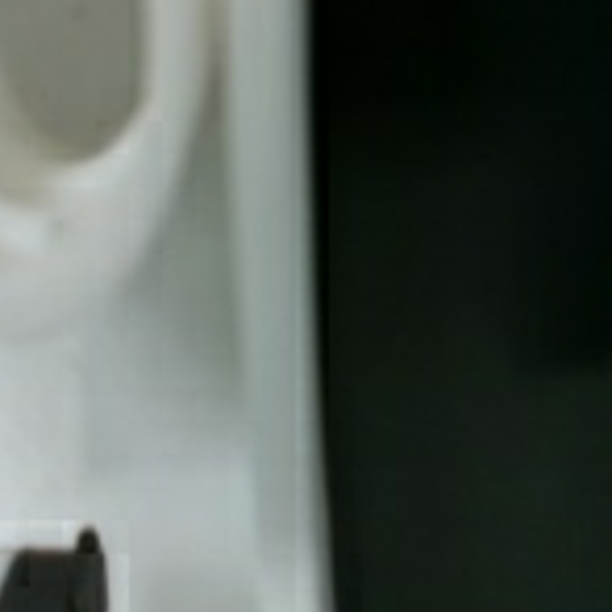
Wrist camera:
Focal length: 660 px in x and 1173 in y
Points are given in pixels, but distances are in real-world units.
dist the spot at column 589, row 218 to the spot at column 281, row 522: 53 mm.
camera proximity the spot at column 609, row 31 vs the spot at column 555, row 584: The spot at column 609, row 31.
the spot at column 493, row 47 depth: 88 mm.
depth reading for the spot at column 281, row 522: 103 mm.
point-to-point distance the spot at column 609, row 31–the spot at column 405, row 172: 30 mm.
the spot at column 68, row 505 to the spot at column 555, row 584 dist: 78 mm.
